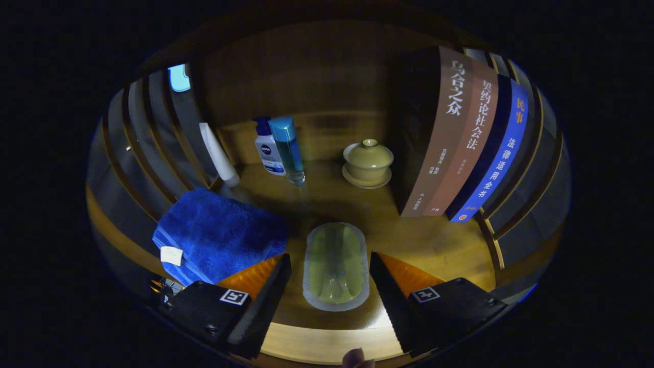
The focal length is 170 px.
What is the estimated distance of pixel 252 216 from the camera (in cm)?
18.4

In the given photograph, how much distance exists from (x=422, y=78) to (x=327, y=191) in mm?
243

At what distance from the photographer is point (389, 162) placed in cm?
24.7

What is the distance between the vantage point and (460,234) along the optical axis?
0.196m

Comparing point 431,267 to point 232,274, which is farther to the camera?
point 431,267

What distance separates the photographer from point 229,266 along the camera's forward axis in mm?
138

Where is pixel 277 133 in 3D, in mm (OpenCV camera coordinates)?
(-75, -93, 215)

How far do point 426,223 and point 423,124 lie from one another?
16.6 centimetres

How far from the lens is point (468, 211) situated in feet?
0.624

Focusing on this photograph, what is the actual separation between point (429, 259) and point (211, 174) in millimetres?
444

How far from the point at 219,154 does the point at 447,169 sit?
36.3cm

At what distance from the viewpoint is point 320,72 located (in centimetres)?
20.9

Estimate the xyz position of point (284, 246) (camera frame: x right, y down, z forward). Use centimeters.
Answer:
(-5.5, 7.6, 18.5)

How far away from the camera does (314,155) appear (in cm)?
34.6

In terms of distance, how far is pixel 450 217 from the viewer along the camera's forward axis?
0.710 feet

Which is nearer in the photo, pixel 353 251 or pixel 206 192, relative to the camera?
pixel 353 251

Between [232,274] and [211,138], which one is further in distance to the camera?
[211,138]

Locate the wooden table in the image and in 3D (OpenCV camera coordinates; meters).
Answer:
[434,245], at (0.147, 0.089, 0.193)
